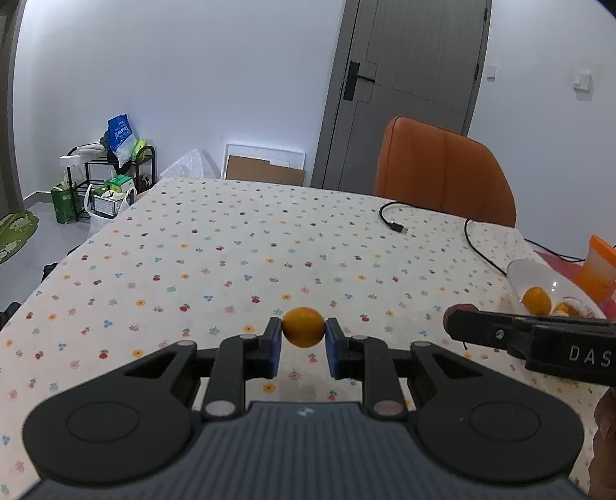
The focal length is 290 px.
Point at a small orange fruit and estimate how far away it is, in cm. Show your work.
Location: (303, 326)
Edge pixels: (303, 307), (303, 348)
Apparent size = 348 - 307 = 41 px
Actual size ≈ 2.2 cm
Depth = focal length × actual size / apparent size = 290 × 2.2 / 41 = 15.6 cm
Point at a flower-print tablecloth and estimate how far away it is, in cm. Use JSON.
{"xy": [250, 249], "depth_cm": 28.5}
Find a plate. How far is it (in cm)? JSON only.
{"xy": [528, 269], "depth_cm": 29.0}
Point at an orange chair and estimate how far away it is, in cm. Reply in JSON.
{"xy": [442, 173], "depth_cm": 63.4}
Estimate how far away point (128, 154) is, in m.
1.35
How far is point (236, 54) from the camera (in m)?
1.25
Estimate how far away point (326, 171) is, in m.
1.62
